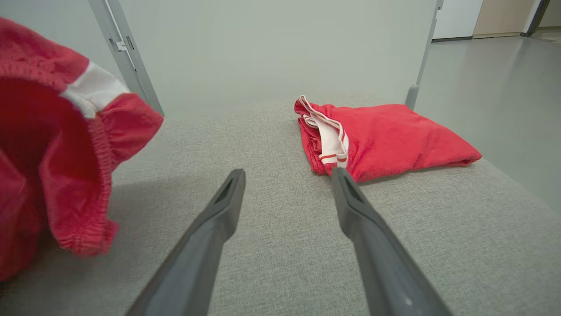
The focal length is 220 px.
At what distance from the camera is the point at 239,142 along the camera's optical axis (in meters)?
0.33

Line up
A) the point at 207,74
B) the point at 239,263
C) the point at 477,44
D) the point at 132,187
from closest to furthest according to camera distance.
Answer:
the point at 239,263 → the point at 132,187 → the point at 207,74 → the point at 477,44

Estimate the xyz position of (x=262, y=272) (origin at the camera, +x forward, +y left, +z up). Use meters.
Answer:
(0.182, 0.015, -0.094)

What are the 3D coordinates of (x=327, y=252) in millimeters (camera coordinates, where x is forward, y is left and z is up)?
(192, -42, -82)

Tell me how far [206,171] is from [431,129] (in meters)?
0.30

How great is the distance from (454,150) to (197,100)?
71.7 cm

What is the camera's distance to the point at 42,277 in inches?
7.11

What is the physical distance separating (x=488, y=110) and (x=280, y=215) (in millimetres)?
2045

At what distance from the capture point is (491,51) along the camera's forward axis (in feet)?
8.64

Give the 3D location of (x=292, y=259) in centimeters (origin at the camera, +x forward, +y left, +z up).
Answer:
(18.9, -1.1, -8.7)

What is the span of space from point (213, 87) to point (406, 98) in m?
0.77

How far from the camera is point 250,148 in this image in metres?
0.31

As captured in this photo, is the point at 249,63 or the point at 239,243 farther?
the point at 249,63

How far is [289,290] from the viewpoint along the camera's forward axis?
172 millimetres

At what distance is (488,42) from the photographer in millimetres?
2928

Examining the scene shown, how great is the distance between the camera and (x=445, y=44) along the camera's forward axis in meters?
2.96

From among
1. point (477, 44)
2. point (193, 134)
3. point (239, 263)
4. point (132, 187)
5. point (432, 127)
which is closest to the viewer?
point (239, 263)

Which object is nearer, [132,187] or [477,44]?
[132,187]

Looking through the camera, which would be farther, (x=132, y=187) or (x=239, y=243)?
(x=132, y=187)

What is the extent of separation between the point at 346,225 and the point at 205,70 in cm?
73.1

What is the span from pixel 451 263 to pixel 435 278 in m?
0.02

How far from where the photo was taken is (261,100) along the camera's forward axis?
777mm

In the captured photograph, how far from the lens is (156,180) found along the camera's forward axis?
0.878 ft
